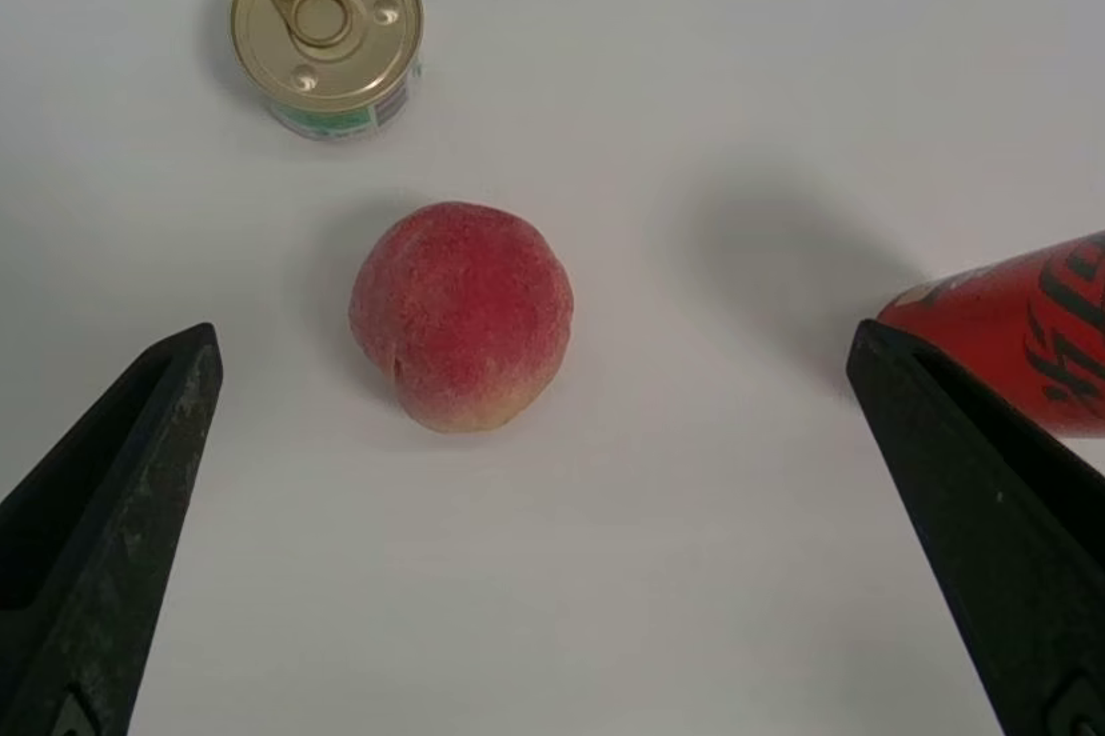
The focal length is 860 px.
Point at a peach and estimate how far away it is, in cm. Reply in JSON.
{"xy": [461, 294], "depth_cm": 24.8}
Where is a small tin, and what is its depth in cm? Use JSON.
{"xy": [324, 0], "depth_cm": 29.7}
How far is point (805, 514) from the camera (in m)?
0.317
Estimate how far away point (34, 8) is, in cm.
33.1
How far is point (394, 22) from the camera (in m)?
0.296
